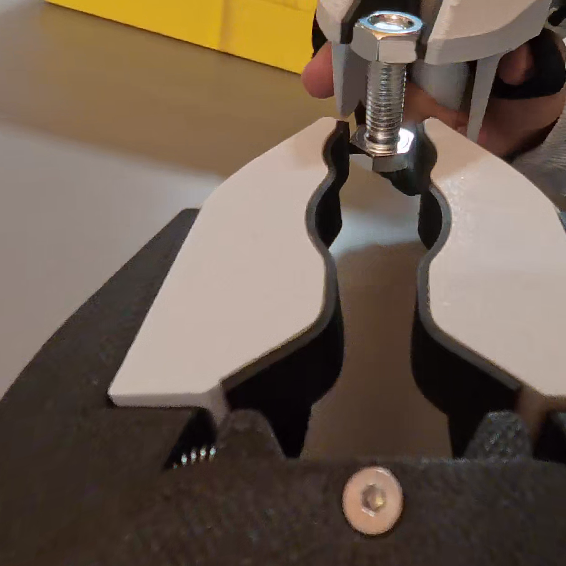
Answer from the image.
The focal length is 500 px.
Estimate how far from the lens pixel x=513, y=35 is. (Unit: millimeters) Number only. 113
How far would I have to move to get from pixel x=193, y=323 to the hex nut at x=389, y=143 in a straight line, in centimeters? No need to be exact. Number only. 7
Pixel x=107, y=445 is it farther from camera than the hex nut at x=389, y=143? No.
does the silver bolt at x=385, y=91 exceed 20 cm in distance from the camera No.
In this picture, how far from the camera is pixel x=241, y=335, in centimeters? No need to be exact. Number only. 8
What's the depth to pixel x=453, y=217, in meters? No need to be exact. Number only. 0.09
